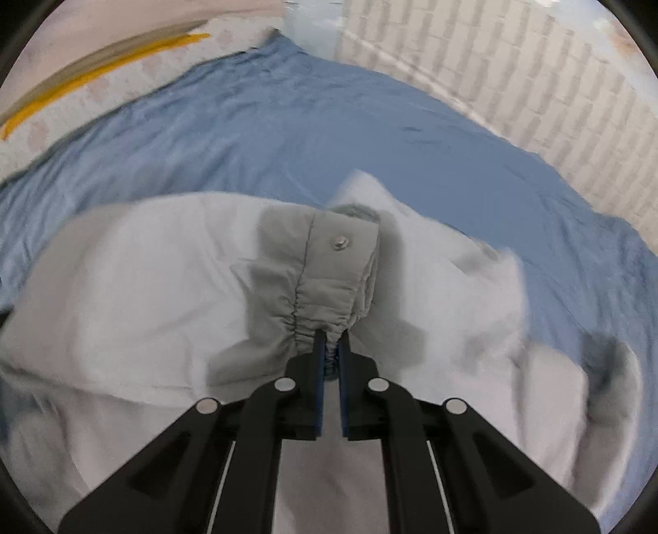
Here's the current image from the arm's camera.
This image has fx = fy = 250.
The offset in depth of the spot at 372,70 relative to the spot at 506,158 is 8.5 inches.
Out of the spot at 524,276 and the blue bedsheet seen at 288,136, the one further from the camera is the blue bedsheet seen at 288,136.
The estimated depth of the spot at 175,281 from the camera is 5.5 inches.
Along the viewing axis, the spot at 138,196 lies beyond the spot at 395,285 by 4.7 inches.
The spot at 372,70 and the blue bedsheet seen at 288,136 sit about 26.3 inches from each other.
